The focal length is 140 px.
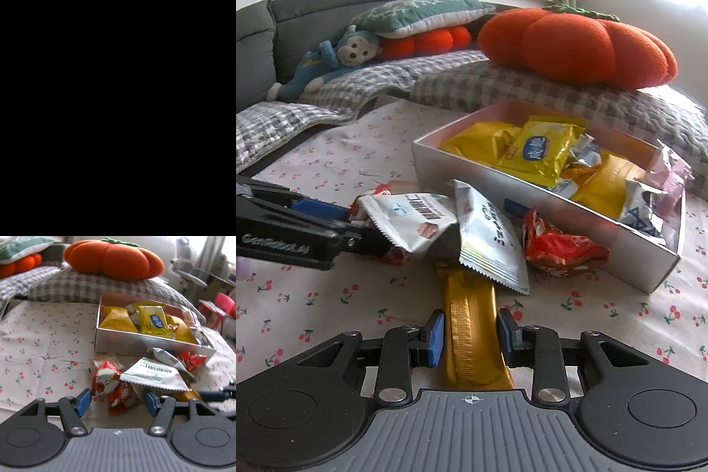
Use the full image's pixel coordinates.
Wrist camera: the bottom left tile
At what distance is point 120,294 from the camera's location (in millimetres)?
345

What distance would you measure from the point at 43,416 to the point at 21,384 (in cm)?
12.8

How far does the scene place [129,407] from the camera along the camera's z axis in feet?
0.532

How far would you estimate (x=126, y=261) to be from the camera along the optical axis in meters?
0.312

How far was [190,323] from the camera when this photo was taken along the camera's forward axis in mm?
282

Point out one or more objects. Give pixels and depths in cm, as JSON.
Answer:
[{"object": "white box", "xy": [136, 343], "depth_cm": 21.6}, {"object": "red-and-white packet", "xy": [107, 381], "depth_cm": 14.5}, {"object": "crumpled red packet", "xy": [191, 359], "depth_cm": 20.7}, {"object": "orange pumpkin cushion", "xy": [112, 259], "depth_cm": 30.6}]

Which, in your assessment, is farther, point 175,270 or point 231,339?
point 175,270

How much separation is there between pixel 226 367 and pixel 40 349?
43.8 cm

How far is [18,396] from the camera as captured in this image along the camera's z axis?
13.9 centimetres

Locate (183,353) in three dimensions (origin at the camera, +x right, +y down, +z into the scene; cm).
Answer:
(11.0, -0.2, 20.9)

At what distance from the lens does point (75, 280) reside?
0.337 metres

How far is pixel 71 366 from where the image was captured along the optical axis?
7.76 inches

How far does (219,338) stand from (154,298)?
31.0cm

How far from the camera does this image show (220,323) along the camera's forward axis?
4.107 ft

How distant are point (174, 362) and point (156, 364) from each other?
30 mm

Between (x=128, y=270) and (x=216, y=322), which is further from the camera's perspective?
(x=216, y=322)

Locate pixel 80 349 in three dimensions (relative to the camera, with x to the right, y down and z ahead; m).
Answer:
(-0.064, -0.009, 0.227)

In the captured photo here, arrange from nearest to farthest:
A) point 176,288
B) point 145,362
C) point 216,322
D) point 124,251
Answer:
point 145,362 → point 124,251 → point 216,322 → point 176,288
